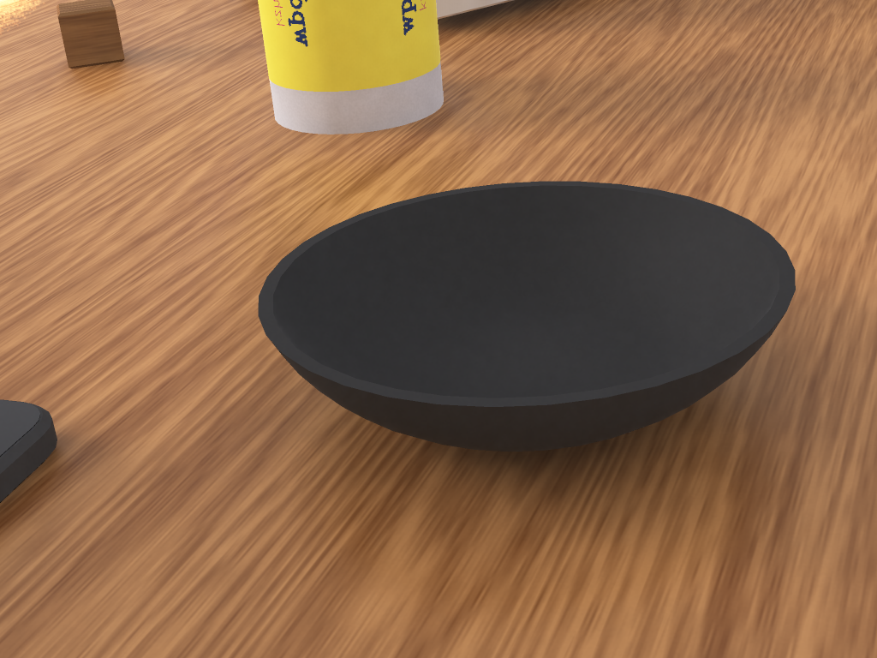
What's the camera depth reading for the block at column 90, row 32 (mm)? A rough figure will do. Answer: 547
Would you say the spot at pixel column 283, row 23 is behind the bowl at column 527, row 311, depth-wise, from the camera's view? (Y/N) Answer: Y.
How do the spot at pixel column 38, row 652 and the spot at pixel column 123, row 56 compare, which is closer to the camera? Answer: spot at pixel column 38, row 652
